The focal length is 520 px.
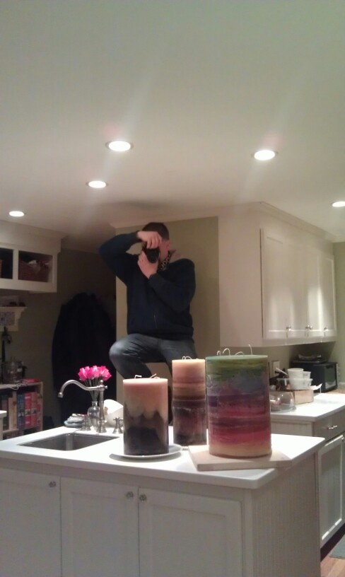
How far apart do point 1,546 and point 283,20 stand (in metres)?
2.07

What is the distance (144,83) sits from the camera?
71.4 inches

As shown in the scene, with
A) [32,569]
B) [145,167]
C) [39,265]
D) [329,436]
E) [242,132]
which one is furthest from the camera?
[39,265]

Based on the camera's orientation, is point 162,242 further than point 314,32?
Yes

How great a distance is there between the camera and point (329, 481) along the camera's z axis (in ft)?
10.5

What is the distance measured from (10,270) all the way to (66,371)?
1.24 m

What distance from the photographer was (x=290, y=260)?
394cm

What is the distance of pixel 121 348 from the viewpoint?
127 inches

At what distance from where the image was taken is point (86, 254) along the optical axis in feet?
17.5

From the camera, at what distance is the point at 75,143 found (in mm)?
2391

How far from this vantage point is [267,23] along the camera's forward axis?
1481mm

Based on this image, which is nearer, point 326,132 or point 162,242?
point 326,132

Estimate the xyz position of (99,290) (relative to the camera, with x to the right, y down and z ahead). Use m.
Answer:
(-0.77, 0.03, 5.50)

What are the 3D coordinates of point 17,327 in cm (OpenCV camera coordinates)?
(-134, 34, 451)

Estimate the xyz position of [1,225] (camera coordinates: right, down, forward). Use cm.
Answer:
(-128, -47, 390)

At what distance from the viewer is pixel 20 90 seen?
1865mm

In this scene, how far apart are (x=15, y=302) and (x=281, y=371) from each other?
7.57ft

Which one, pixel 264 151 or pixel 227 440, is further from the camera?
pixel 264 151

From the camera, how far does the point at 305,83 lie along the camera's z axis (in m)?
1.83

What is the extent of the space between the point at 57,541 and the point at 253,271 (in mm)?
2178

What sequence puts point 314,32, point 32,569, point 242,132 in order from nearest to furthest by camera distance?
point 314,32, point 32,569, point 242,132

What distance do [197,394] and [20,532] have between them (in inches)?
33.5

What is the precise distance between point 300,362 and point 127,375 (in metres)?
1.93
